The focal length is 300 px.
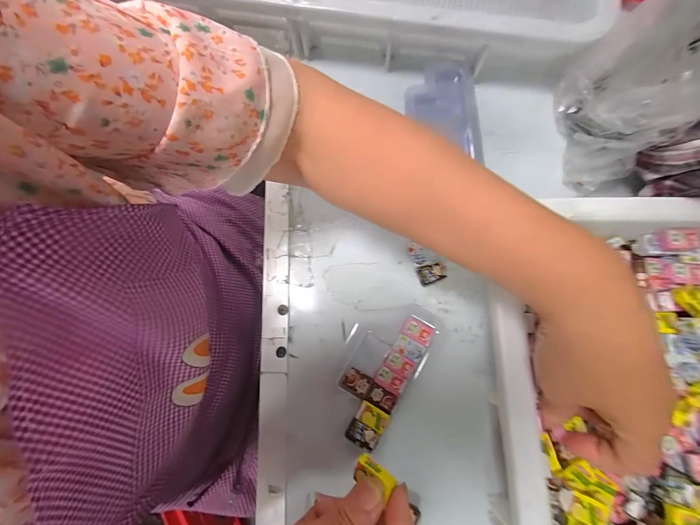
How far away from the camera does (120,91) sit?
5.24 inches

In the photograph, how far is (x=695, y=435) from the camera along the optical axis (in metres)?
0.226

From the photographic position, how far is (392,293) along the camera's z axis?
0.296 m

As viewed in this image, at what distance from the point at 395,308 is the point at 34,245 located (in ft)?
0.815

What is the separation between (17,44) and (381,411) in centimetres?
29.7

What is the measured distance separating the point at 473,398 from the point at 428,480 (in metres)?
0.078

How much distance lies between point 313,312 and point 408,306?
0.092 metres

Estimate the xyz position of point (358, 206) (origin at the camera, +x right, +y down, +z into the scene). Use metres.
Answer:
(0.005, -0.037, 0.203)

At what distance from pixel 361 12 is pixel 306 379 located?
1.139 feet

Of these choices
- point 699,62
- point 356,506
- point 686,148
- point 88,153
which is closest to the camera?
point 88,153

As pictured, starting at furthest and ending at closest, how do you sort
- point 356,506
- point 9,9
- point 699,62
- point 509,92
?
point 509,92, point 699,62, point 356,506, point 9,9

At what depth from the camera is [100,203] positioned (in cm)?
16.4

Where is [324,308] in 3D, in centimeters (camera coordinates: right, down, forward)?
(-2.5, 4.4, 29.5)

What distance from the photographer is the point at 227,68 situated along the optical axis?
0.515 feet

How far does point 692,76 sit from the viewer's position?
220 millimetres

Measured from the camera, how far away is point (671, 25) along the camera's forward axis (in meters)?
0.234

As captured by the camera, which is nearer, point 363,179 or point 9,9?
point 9,9

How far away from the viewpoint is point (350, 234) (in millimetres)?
308

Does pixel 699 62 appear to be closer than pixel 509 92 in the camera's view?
Yes

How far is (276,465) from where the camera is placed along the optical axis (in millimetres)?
261

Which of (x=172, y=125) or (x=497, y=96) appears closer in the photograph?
(x=172, y=125)

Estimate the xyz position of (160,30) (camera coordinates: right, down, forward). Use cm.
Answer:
(-8.9, -10.9, 14.3)

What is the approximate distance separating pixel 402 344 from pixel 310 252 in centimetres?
12.4
